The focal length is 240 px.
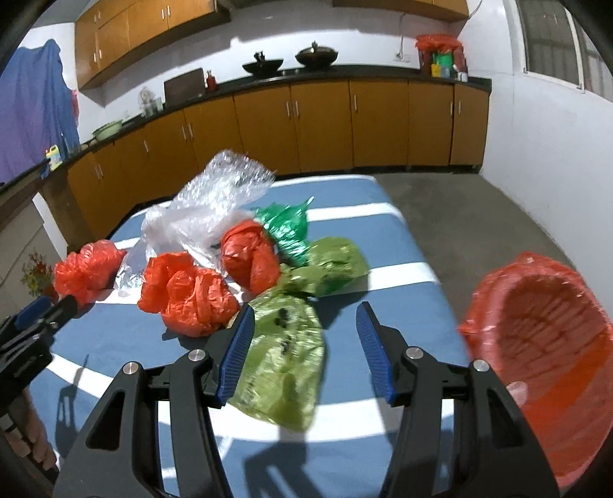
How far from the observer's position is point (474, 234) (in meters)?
1.025

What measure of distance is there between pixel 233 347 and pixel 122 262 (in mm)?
284

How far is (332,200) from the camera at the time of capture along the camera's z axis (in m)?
0.363

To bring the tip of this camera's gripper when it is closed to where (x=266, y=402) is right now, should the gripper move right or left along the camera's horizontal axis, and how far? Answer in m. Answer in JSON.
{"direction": "left", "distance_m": 0.028}

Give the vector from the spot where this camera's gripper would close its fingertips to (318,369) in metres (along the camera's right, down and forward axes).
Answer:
(0.008, 0.049, 0.024)

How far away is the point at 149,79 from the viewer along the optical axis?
145.9 cm

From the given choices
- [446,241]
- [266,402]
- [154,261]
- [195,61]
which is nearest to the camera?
[266,402]

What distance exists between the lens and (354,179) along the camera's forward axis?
420mm

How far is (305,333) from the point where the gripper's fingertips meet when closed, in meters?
0.045

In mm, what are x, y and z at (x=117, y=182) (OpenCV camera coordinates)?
(-1567, -559, 1448)

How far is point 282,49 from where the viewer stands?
144.3 centimetres

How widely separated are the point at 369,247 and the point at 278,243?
0.351 ft

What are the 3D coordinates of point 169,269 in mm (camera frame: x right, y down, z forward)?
(-114, 16, 175)

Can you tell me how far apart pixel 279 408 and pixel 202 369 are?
0.306 ft

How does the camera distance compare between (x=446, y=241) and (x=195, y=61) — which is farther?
(x=195, y=61)

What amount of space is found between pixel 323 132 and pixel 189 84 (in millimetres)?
1349

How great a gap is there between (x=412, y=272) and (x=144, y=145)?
78.41 inches

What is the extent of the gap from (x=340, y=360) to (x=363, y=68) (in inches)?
85.54

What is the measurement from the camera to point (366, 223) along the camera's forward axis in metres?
0.306

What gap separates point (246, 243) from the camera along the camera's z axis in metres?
0.216

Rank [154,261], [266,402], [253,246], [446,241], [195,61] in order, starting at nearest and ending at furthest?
[266,402] → [154,261] → [253,246] → [446,241] → [195,61]

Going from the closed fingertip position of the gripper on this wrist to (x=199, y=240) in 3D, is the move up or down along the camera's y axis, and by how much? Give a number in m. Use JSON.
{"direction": "up", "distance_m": 0.047}

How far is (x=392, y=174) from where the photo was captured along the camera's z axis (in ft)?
5.405

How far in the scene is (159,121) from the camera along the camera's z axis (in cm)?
130.4

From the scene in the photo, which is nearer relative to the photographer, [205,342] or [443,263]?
[205,342]

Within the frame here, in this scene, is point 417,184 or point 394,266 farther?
point 417,184

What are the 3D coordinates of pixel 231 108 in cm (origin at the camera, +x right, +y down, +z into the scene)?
(-49.0, -94.1, 131.7)
